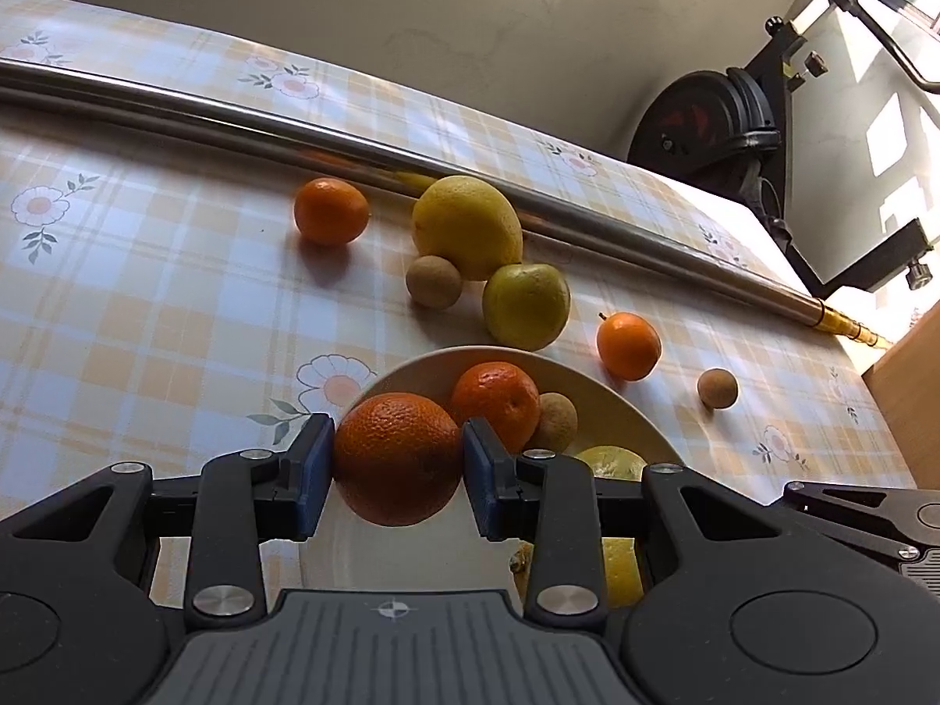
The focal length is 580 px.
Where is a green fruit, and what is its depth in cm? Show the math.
Position in the image: (524, 296)
Opposite edges: (483, 307), (569, 307)
Apparent size = 569 - 483 = 86 px
Actual size ~ 4.5 cm
Depth = focal length * actual size / apparent size = 580 * 4.5 / 86 = 30.3 cm
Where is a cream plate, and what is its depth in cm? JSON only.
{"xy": [442, 553], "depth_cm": 20.9}
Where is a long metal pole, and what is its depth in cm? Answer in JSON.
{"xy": [44, 88], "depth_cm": 29.2}
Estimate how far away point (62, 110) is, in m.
0.30
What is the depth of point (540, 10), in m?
1.36
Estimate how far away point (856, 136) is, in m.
1.06
